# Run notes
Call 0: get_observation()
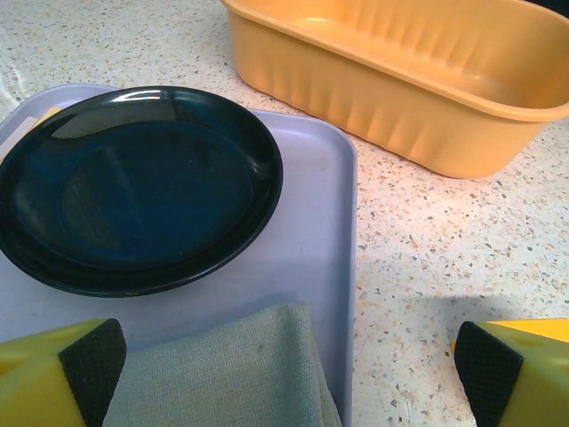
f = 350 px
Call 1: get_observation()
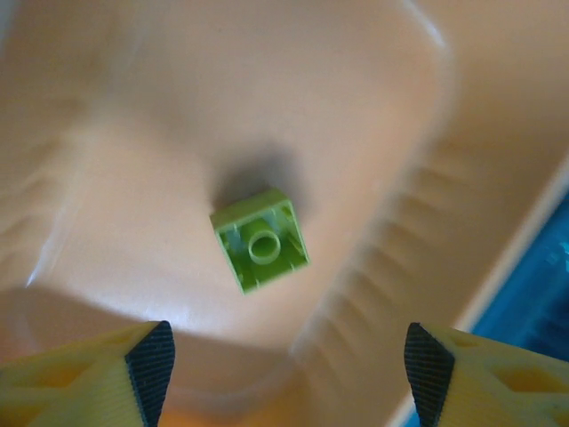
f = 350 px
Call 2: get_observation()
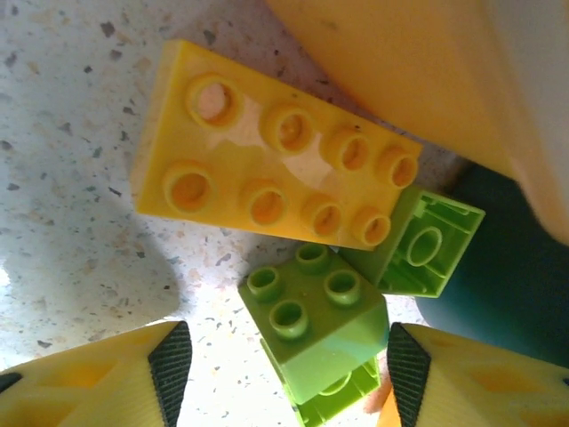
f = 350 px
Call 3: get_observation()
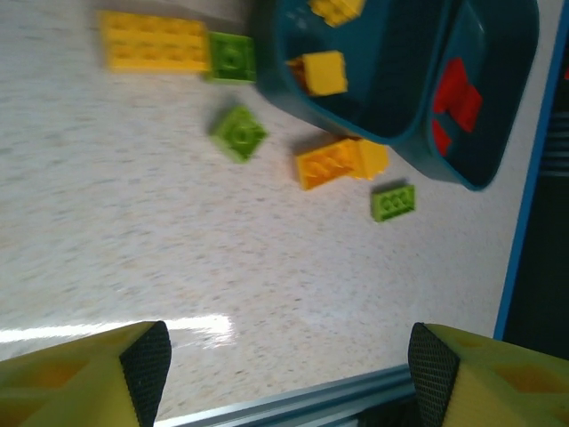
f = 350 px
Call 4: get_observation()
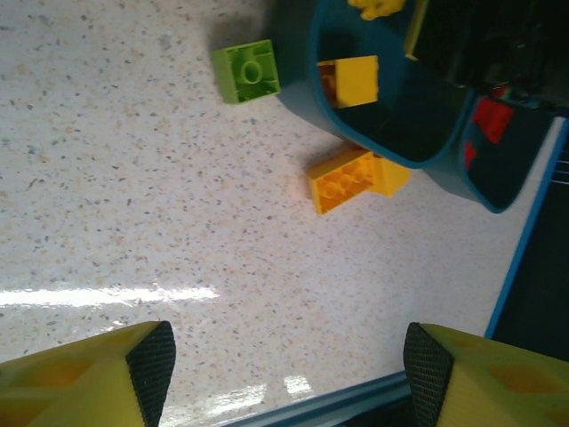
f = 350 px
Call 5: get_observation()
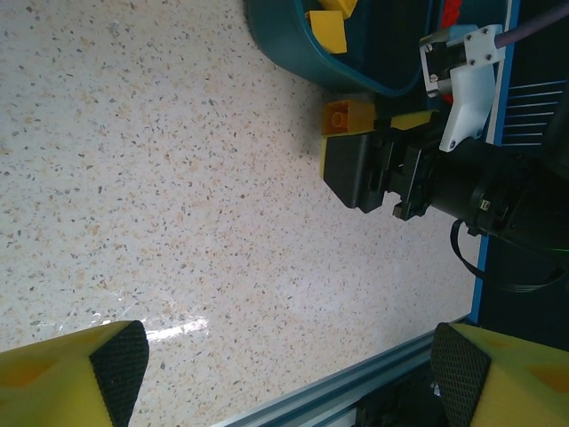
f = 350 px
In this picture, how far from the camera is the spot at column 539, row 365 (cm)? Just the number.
6.7
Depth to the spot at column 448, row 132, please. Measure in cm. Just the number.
22.7
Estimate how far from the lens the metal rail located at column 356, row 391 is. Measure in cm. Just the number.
41.6
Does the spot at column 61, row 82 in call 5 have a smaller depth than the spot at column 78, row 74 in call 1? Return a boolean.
False
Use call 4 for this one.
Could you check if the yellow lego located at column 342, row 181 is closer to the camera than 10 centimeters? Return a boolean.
False
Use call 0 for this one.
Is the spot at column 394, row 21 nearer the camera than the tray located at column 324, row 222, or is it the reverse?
tray located at column 324, row 222
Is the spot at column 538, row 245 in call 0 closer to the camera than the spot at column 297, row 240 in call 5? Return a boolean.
True
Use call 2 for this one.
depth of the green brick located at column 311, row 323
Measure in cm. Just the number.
8.6
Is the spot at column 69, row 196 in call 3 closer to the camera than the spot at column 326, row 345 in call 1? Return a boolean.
False
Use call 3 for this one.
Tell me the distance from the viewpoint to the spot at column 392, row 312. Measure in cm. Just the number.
43.6
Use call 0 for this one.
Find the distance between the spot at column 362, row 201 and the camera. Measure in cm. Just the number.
21.6
